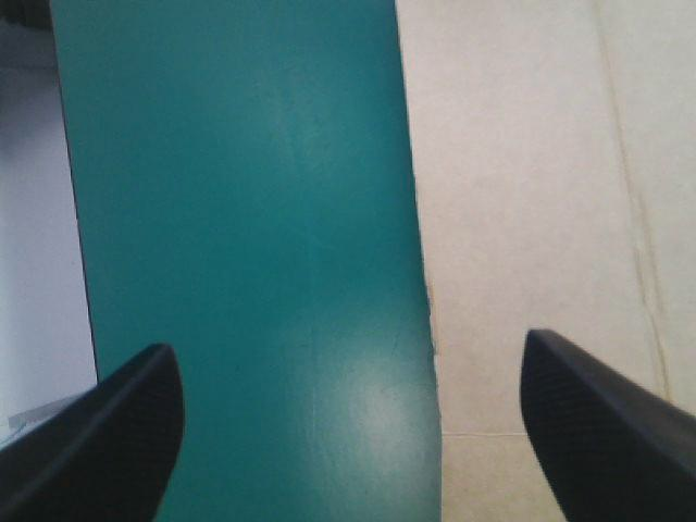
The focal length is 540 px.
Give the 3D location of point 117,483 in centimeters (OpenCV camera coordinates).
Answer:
(-3.7, 4.1, 9.0)

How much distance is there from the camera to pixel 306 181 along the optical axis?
13.42 inches

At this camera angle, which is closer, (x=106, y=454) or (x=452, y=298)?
(x=106, y=454)

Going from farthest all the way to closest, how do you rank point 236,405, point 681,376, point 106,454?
point 236,405 → point 681,376 → point 106,454

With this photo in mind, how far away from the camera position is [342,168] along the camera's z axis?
1.086 feet

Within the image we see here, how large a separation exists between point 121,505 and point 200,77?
34.7 centimetres

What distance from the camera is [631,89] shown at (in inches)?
10.50

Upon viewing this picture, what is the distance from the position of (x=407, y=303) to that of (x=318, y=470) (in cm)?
10.8

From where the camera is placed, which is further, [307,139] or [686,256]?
[307,139]

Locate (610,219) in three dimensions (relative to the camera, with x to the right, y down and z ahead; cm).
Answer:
(12.9, -0.7, 26.2)

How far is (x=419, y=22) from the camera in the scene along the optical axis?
321mm

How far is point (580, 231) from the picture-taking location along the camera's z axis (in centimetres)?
26.6

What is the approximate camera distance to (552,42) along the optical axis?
0.29 m

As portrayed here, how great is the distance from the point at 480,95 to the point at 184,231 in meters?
0.22

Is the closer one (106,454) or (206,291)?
(106,454)

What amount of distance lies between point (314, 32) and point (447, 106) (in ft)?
0.36

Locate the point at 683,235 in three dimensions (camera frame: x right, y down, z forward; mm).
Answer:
(155, 1, 248)

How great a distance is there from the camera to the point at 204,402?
0.35 metres

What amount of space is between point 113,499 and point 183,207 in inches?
12.14

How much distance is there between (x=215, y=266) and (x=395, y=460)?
0.546 ft

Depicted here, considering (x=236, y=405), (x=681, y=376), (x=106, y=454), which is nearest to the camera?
(x=106, y=454)

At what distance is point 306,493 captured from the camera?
0.31 m

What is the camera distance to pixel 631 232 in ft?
0.84
